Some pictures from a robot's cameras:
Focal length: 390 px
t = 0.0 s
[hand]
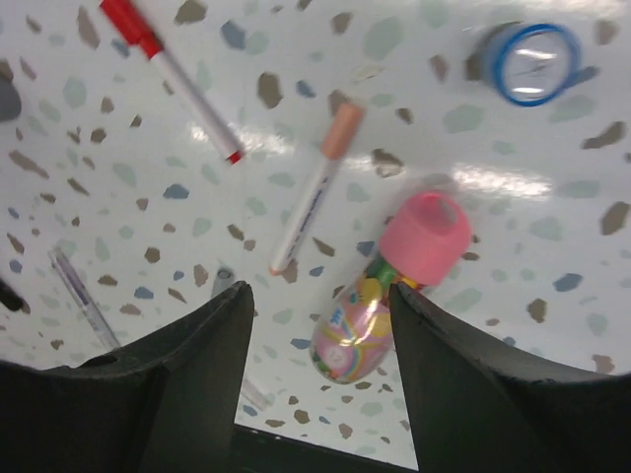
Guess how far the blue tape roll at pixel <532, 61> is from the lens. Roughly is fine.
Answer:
Roughly 13cm.
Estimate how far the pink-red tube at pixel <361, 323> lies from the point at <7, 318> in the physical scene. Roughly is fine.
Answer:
Close to 36cm.
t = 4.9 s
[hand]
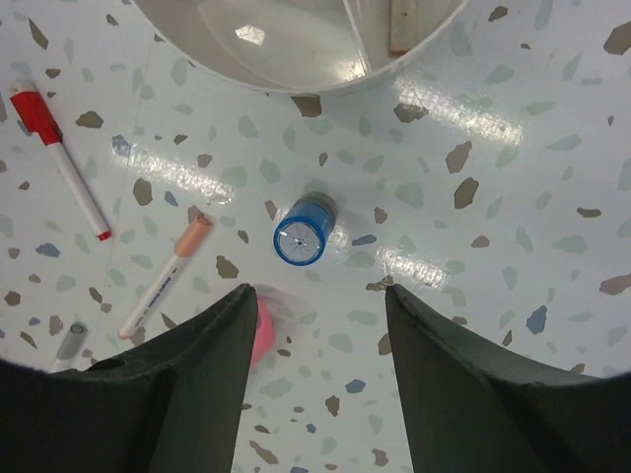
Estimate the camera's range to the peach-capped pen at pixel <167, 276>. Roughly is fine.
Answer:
That's 28cm.
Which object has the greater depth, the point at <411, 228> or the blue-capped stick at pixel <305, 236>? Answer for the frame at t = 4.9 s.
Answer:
That would be the point at <411, 228>.
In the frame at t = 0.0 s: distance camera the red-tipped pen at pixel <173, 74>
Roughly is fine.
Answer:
22cm from the camera.
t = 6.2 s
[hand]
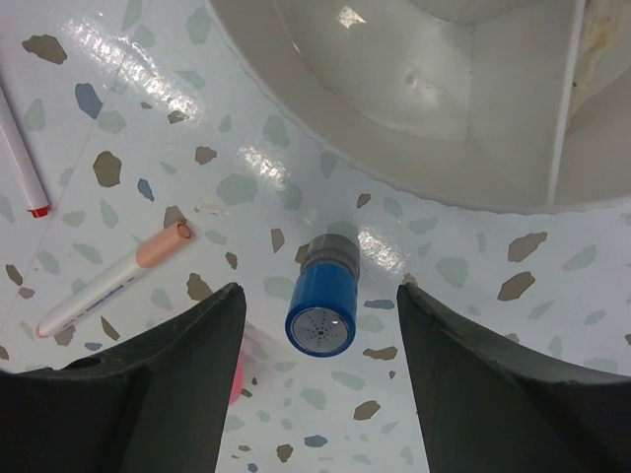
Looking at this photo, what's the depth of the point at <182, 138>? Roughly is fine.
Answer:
Somewhere near 18cm.
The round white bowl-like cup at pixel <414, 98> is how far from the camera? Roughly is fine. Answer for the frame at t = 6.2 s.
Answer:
The round white bowl-like cup at pixel <414, 98> sits about 15cm away.
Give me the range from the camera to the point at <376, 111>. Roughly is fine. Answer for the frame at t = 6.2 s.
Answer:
Estimated at 15cm.
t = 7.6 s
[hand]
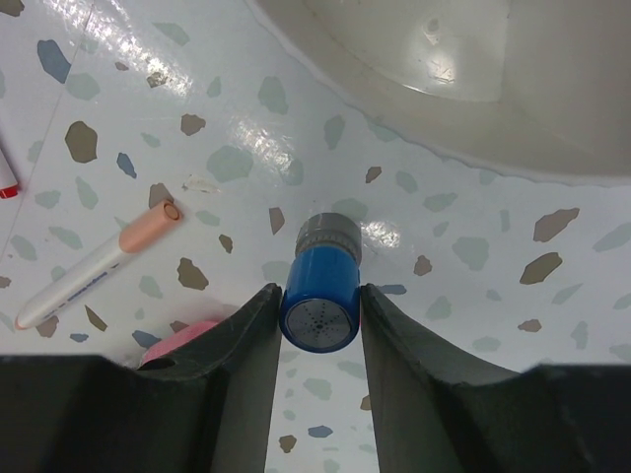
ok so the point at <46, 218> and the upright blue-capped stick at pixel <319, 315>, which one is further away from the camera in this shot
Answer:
My answer is the point at <46, 218>.
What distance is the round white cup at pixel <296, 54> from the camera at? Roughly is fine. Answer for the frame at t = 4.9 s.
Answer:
I'd say 22cm.
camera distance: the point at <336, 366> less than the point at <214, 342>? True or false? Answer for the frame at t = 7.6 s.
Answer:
False.
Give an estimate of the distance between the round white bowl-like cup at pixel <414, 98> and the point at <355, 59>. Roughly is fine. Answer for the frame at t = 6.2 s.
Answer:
My estimate is 3cm.
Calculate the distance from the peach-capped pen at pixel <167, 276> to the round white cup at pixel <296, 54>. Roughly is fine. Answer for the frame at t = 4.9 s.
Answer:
roughly 17cm
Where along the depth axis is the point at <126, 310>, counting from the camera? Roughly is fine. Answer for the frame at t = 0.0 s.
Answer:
Close to 33cm.
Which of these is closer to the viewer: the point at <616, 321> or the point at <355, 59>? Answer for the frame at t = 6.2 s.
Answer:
Should be the point at <355, 59>.
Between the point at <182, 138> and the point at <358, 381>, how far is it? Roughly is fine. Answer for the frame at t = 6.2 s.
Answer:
About 17cm.
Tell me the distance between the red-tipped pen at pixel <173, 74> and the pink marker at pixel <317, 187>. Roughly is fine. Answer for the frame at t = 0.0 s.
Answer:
Roughly 10cm.
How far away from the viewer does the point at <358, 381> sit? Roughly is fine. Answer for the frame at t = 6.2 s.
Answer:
Approximately 24cm.
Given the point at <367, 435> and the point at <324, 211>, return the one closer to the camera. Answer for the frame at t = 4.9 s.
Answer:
It looks like the point at <324, 211> is nearer.
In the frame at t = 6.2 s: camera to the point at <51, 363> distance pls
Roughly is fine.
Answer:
25cm from the camera.
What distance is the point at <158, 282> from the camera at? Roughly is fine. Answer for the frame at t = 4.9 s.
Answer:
The point at <158, 282> sits about 28cm away.
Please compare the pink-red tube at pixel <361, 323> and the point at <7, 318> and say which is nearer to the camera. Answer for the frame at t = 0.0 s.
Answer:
It's the pink-red tube at pixel <361, 323>.
